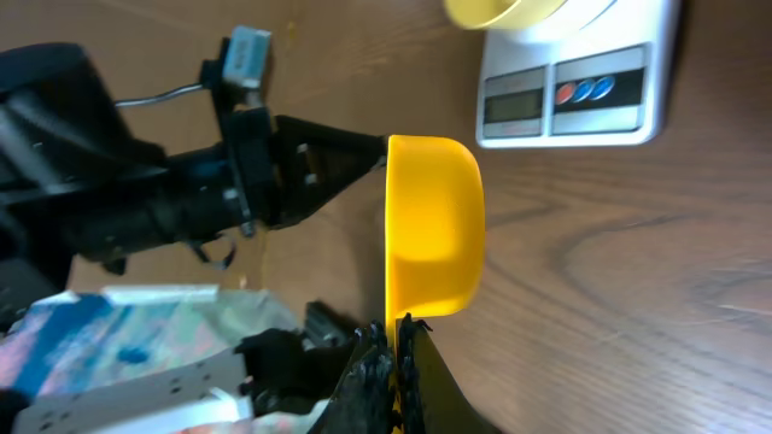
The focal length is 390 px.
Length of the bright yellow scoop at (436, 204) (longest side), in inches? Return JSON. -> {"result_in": 2}
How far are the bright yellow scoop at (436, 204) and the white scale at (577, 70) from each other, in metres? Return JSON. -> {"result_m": 0.25}
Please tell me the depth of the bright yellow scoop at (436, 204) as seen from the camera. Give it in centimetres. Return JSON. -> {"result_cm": 10}
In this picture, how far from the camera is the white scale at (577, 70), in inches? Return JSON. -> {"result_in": 11}
